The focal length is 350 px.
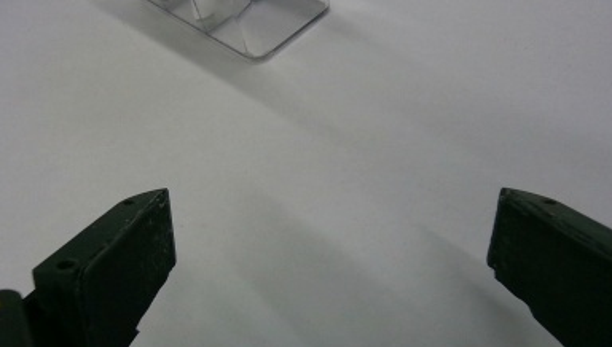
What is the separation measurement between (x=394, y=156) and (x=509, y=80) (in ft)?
0.217

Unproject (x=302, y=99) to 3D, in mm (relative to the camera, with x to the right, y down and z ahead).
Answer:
(-2, -34, 162)

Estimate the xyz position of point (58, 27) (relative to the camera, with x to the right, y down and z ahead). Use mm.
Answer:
(-159, -94, 218)

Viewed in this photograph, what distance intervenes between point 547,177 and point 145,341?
0.496 ft

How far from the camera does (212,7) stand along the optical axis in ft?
0.561

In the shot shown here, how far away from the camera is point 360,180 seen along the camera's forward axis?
13.5cm

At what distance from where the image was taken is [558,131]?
0.137 metres

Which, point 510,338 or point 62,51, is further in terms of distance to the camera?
point 62,51

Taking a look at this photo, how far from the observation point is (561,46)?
0.531ft

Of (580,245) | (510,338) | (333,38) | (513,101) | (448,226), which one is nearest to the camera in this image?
(580,245)

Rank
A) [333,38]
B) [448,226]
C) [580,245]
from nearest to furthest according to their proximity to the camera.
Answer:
[580,245] < [448,226] < [333,38]

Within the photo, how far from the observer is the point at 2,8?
24.0cm

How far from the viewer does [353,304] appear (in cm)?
11.1

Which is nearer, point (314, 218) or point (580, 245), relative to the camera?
point (580, 245)

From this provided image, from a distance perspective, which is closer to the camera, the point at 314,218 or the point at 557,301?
the point at 557,301

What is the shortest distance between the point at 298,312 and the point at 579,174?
112 millimetres

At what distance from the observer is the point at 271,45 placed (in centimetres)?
18.2

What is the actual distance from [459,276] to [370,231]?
32 millimetres

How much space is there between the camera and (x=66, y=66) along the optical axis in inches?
7.69

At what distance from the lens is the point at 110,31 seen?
20.9cm

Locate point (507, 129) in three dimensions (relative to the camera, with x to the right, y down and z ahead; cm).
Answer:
(8.1, -1.8, 14.0)

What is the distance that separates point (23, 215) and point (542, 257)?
0.184 m

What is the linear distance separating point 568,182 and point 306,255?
0.097 m
